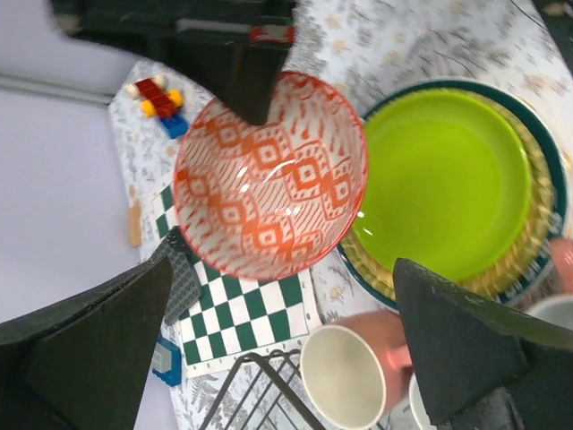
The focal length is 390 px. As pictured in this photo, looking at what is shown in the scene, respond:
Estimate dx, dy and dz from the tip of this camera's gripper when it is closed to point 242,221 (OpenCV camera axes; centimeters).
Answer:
(-2.6, -1.6, 10.2)

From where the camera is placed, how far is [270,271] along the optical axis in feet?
0.733

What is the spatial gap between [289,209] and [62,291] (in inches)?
22.04

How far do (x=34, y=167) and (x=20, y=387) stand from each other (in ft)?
2.471

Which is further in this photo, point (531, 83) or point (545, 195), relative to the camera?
point (531, 83)

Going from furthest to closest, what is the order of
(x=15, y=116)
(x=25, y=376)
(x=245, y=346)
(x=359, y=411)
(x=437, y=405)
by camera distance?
(x=15, y=116) → (x=245, y=346) → (x=359, y=411) → (x=437, y=405) → (x=25, y=376)

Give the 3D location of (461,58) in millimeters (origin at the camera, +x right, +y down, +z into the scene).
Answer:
(149, -133, 328)

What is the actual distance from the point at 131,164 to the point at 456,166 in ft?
2.116

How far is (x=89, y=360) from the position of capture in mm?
88

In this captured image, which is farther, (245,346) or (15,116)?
(15,116)

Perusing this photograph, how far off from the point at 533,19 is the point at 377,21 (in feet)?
0.458

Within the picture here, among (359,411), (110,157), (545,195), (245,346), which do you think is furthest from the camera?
(110,157)

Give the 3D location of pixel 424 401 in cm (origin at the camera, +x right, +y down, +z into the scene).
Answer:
(4.2, 5.7, 11.6)

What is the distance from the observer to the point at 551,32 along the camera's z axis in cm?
28.5

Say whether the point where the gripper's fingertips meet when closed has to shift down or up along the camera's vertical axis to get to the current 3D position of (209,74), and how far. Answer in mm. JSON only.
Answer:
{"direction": "up", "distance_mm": 94}

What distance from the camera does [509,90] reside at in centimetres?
30.3

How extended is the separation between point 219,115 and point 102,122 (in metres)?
0.693

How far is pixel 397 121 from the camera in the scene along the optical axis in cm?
32.5

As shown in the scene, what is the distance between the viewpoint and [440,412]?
104mm

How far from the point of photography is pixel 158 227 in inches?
27.44

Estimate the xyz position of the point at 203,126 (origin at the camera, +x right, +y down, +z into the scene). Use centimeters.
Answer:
(-5.1, -5.5, 23.9)

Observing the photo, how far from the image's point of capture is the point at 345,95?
41.2cm

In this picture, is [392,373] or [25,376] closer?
[25,376]

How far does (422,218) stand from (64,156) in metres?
0.688

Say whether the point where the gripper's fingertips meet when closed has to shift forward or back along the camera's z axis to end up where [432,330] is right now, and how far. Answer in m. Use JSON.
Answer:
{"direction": "back", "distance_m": 0.040}

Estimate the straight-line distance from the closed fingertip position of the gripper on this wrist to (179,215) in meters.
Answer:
0.103

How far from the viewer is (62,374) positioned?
0.078m
